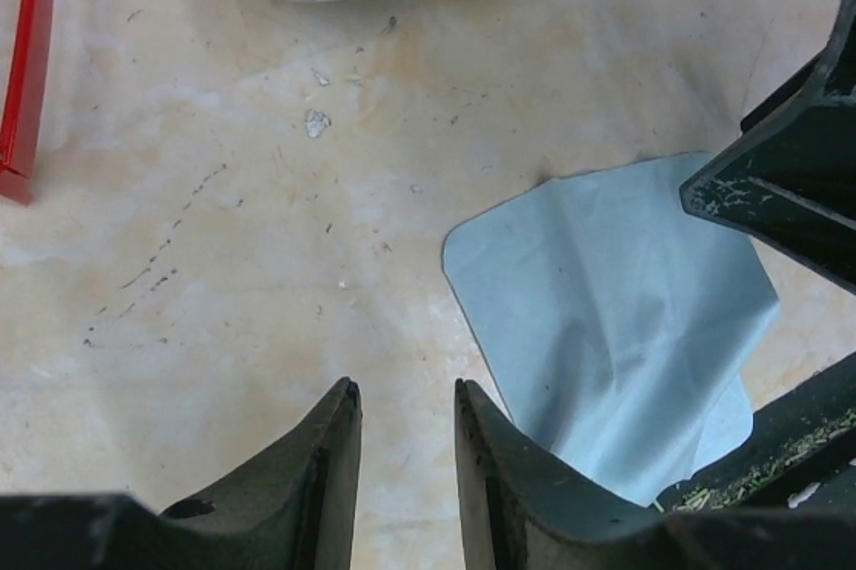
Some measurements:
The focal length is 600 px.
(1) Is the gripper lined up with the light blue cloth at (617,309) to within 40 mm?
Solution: no
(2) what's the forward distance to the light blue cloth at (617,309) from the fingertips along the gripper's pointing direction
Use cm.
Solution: 6.7
